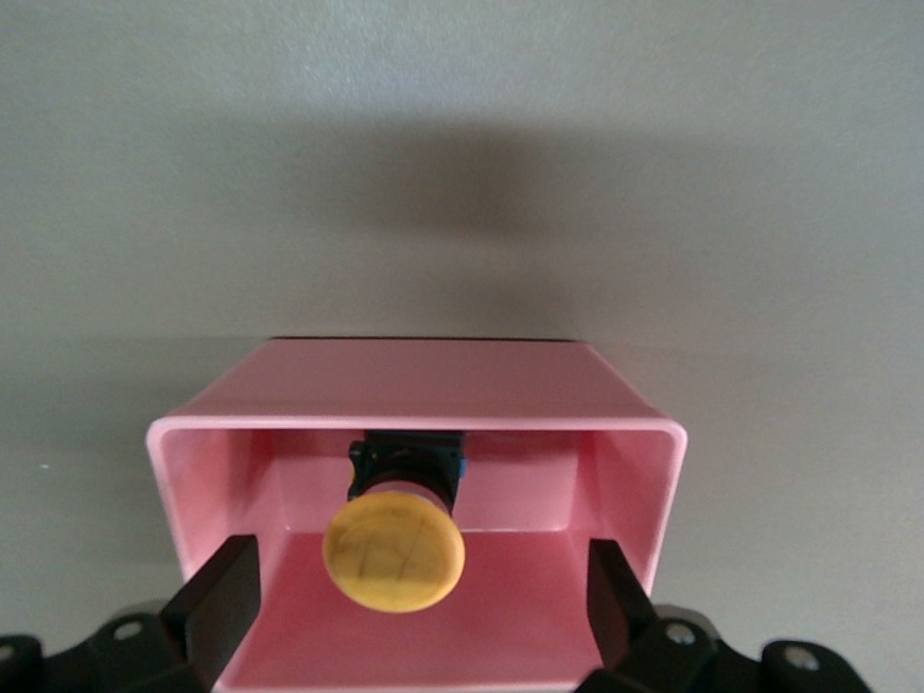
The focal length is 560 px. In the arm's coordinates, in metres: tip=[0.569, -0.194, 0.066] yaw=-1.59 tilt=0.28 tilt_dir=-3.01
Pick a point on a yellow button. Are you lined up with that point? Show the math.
Yellow button: at (393, 547)
Where the gripper would land: (428, 552)
Offset right in the image: about -0.009 m
Offset up in the image: about 0.014 m
Image right, in the arm's axes = (cos(yaw), sin(yaw)) = (cos(-1.59), sin(-1.59)) = (-0.019, -1.000)
Image up, in the arm's axes = (-sin(yaw), cos(yaw)) = (1.000, -0.019)
Move = offset right * image right + offset up * image up = -0.009 * (-0.019, -1.000) + 0.014 * (1.000, -0.019) = (0.014, 0.009) m
Target = tip + move = (0.569, -0.194) + (0.014, 0.009) = (0.583, -0.185) m
Distance to move = sqrt(0.014^2 + 0.009^2) = 0.017 m
Lined up (within 0.02 m)? 0.017 < 0.02, so yes
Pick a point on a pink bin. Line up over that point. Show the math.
Pink bin: at (575, 461)
Where the gripper would land: (428, 552)
Offset right in the image: about 0.060 m
Offset up in the image: about -0.016 m (measured in the arm's xy plane; from this camera angle, the point appears above the landing spot)
Image right, in the arm's axes = (cos(yaw), sin(yaw)) = (cos(-1.59), sin(-1.59)) = (-0.019, -1.000)
Image up, in the arm's axes = (-sin(yaw), cos(yaw)) = (1.000, -0.019)
Move = offset right * image right + offset up * image up = 0.060 * (-0.019, -1.000) + (-0.016) * (1.000, -0.019) = (-0.017, -0.060) m
Target = tip + move = (0.569, -0.194) + (-0.017, -0.060) = (0.552, -0.254) m
Distance to move = sqrt((-0.017)^2 + (-0.060)^2) = 0.062 m
Lined up before the move (within 0.02 m)? 0.062 >= 0.02, so no
